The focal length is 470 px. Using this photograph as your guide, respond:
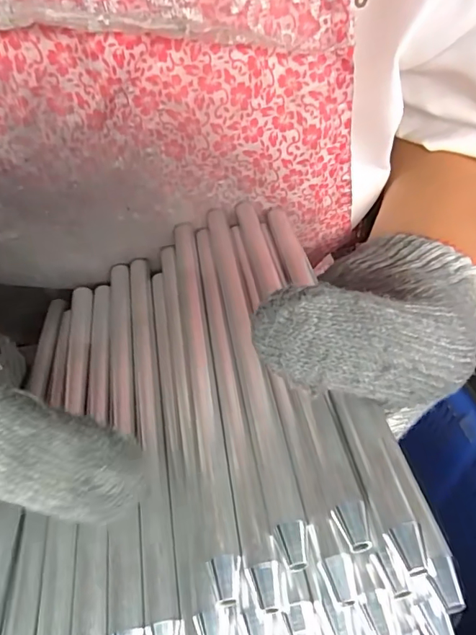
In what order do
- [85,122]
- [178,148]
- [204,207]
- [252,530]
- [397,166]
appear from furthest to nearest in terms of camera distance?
[397,166] → [204,207] → [178,148] → [85,122] → [252,530]

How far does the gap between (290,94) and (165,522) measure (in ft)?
0.52

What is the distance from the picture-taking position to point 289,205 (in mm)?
213

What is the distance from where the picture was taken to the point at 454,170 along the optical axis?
25.3 centimetres

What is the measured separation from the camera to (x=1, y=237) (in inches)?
7.75

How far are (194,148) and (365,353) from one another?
12.1 cm

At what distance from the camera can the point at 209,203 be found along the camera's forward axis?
21.4cm

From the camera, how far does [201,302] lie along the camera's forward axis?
0.18 metres

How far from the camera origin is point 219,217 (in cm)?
21.2

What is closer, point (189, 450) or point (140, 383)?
point (189, 450)

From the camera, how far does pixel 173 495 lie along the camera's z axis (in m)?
0.14

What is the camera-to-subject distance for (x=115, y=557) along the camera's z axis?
132 mm

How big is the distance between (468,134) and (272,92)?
133 mm

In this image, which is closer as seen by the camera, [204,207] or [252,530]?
[252,530]

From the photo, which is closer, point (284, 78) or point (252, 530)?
point (252, 530)

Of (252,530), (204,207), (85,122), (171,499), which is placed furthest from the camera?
(204,207)

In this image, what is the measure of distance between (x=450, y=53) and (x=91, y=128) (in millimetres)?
158

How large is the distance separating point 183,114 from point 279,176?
0.158 ft

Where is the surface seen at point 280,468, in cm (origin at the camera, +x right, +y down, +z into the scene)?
(1.1, 3.9, 12.3)

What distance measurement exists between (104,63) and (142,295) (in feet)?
0.29

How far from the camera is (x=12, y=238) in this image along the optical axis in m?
0.20

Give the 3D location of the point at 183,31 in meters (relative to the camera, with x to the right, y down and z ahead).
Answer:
(-0.017, -0.091, 0.151)

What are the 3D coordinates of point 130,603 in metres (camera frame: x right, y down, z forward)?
(-0.027, 0.073, 0.124)
